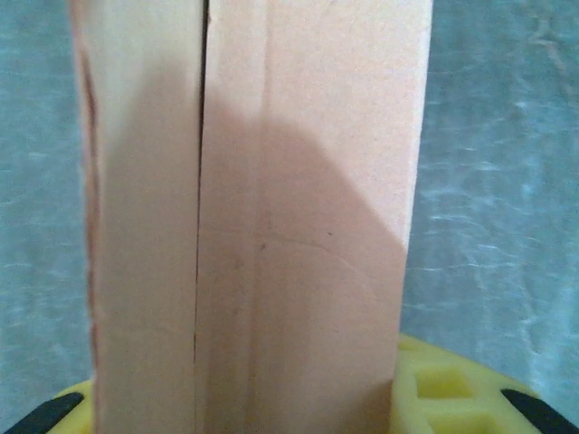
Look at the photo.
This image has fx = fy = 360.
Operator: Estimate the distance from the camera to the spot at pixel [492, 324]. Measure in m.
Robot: About 0.173 metres from the camera.
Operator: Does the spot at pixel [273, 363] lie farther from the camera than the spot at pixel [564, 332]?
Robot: No.
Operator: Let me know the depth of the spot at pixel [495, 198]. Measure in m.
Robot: The depth is 0.178 metres.
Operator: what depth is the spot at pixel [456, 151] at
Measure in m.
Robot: Roughly 0.184 metres from the viewpoint.
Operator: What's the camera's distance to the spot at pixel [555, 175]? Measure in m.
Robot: Somewhere near 0.172 metres.
